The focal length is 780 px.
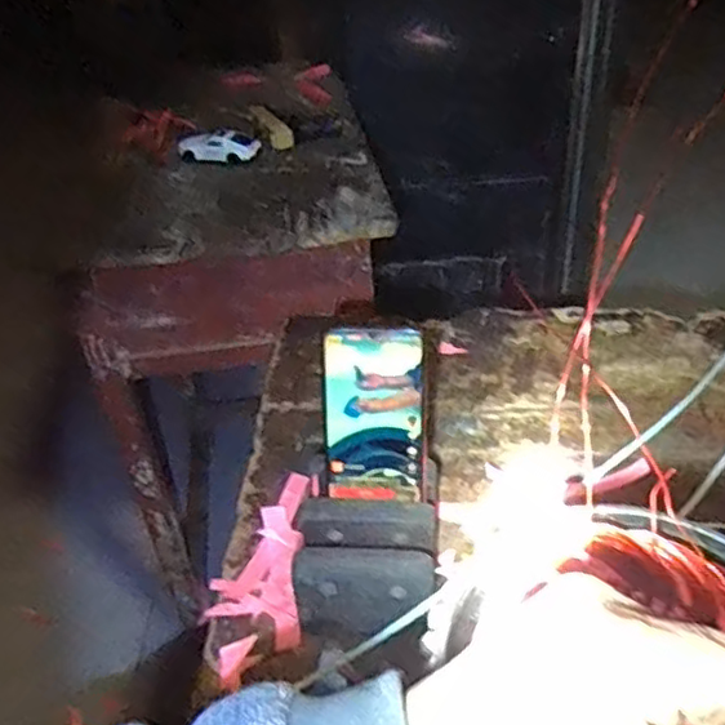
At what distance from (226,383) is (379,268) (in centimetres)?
42.7

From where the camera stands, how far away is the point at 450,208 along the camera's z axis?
1337mm

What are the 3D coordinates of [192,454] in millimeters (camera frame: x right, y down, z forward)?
(-343, 187, 1575)

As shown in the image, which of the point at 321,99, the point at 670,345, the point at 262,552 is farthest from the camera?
the point at 321,99

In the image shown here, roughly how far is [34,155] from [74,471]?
0.72 metres

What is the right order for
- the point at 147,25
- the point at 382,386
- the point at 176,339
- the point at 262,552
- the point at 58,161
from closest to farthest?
the point at 382,386 < the point at 262,552 < the point at 176,339 < the point at 147,25 < the point at 58,161

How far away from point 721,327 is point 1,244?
49.02 inches

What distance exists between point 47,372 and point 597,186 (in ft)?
3.67

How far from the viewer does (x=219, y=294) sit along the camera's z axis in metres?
0.90

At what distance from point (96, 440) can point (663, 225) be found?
1491 millimetres

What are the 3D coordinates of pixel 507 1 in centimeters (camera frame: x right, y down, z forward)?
(21.8, -54.1, 117.4)

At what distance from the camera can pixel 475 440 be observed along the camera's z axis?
74.1 cm

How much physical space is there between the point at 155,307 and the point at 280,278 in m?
0.15

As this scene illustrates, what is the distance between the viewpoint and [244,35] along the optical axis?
1.33 meters

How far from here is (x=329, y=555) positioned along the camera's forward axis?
1.841 feet

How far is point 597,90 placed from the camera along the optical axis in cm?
114.4

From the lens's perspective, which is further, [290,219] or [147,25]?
[147,25]

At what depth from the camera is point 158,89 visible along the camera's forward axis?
130.4 centimetres

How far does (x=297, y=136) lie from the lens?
99.0 cm

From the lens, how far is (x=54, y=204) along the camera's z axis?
146.0 cm

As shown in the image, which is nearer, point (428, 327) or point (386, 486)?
point (386, 486)

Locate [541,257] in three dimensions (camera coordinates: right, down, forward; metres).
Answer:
(0.299, -0.176, 1.302)

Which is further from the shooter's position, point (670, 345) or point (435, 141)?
point (435, 141)
